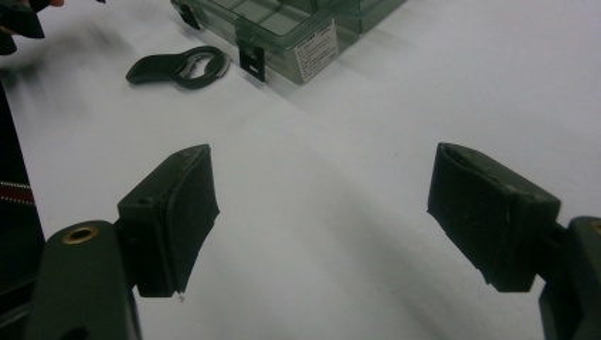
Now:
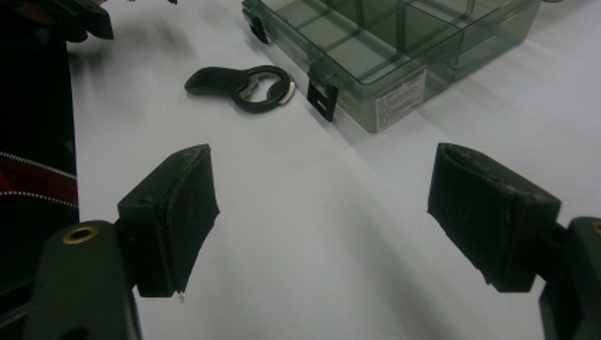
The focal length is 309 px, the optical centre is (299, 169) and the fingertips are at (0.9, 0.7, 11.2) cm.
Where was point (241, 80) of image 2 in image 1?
[179, 61]
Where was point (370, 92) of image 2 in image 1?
[288, 43]
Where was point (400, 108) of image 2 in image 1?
[319, 58]
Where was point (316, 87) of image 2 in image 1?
[245, 51]
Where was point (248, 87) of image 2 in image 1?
[187, 67]
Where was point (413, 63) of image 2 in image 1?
[319, 14]
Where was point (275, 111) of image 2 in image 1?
[214, 83]
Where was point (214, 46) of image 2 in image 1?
[150, 39]
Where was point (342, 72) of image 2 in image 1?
[262, 32]
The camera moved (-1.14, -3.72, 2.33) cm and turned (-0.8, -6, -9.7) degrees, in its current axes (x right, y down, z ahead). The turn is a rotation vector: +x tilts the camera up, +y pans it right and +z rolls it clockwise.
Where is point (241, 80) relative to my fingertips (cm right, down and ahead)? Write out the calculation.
Match in image 1: (179, 61)
Lens distortion: small
Without the rotation = (179, 61) rotated by (0.8, 6, 9.7) degrees = (234, 44)
Shift in y = 44 - 80 = -36 px
Pixels from centre = 44 - 169 = -125 px
Depth = (focal length * move down - pixels from centre * move ahead) / shift = (309 * (-3.72) - (-125) * 2.33) / (-36) = (-1149.48 - (-291.25)) / (-36) = -858.23 / (-36) = 23.8 cm
Right of the camera = (x - centre x) * depth / focal length = (241 - 299) * 23.8 / 309 = -4.5 cm
Down from the camera = (y - centre y) * depth / focal length = (80 - 169) * 23.8 / 309 = -6.9 cm
From the fingertips = (right, down, depth) - fingertips = (-4.5, -6.9, 23.8) - (0.9, 0.7, 11.2) = (-5.4, -7.6, 12.6) cm
Would the fingertips close on that exact spot? no
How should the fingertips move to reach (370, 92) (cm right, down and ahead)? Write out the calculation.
Match in image 1: (288, 43)
Lens distortion: small
Without the rotation = (288, 43) rotated by (0.8, 6, 9.7) degrees = (342, 40)
Shift in y = 40 - 92 = -52 px
Pixels from centre = 40 - 169 = -129 px
Depth = (focal length * move down - pixels from centre * move ahead) / shift = (309 * (-3.72) - (-129) * 2.33) / (-52) = (-1149.48 - (-300.57)) / (-52) = -848.91 / (-52) = 16.3 cm
Right of the camera = (x - centre x) * depth / focal length = (370 - 299) * 16.3 / 309 = 3.7 cm
Down from the camera = (y - centre y) * depth / focal length = (92 - 169) * 16.3 / 309 = -4.1 cm
From the fingertips = (right, down, depth) - fingertips = (3.7, -4.1, 16.3) - (0.9, 0.7, 11.2) = (2.8, -4.8, 5.1) cm
Would the fingertips close on that exact spot? no
